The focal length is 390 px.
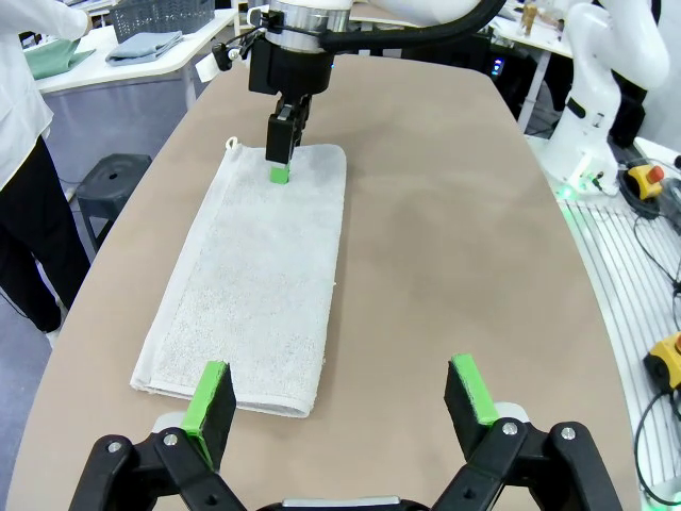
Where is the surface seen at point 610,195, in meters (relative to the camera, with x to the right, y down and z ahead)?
(0.623, -0.154, 0.727)

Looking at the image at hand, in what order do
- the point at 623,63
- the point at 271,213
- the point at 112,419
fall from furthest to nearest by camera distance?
1. the point at 623,63
2. the point at 271,213
3. the point at 112,419

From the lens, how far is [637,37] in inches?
17.04

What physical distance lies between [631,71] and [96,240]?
1766mm

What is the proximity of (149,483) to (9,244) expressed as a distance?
1170mm

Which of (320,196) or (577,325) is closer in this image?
(577,325)

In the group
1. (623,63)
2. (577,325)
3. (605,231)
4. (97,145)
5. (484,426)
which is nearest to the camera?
(484,426)

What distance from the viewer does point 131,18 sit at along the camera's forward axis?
87.6 centimetres

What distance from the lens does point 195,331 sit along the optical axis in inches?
13.53

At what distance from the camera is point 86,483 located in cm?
6.6

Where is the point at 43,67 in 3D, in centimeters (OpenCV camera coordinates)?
(-88.9, -58.3, 79.7)

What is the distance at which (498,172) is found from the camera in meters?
0.535

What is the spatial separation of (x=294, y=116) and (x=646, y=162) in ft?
3.314

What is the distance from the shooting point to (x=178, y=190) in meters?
0.475

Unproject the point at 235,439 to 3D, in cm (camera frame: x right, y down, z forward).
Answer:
(-8.4, 14.3, 28.3)

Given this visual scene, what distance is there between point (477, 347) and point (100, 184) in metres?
1.365

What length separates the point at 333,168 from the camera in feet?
1.665

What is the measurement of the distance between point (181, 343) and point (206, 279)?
7.7 cm

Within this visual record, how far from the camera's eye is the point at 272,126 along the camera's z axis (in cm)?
40.3

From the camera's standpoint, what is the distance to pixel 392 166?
0.522m

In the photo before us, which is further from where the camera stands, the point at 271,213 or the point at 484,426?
the point at 271,213

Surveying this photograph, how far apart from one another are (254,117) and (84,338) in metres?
0.430

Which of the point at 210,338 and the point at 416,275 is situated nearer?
the point at 210,338
